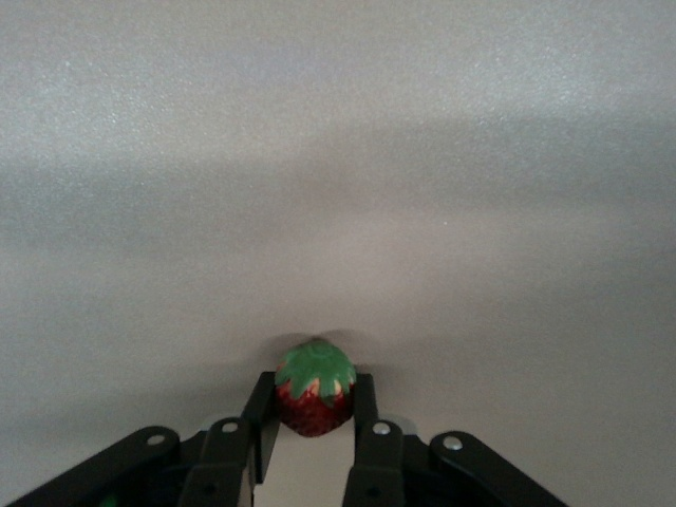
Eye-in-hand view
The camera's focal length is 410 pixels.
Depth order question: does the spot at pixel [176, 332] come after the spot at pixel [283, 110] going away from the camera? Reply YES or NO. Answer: YES
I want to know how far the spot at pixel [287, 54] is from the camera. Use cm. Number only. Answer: 13.0
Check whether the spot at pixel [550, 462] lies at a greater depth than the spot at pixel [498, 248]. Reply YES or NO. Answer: YES
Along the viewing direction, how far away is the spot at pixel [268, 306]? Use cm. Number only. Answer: 15.3
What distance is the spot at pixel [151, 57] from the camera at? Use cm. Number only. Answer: 13.0
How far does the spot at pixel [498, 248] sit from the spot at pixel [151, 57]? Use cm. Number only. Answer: 13.4
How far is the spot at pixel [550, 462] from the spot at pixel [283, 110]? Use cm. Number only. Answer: 17.7
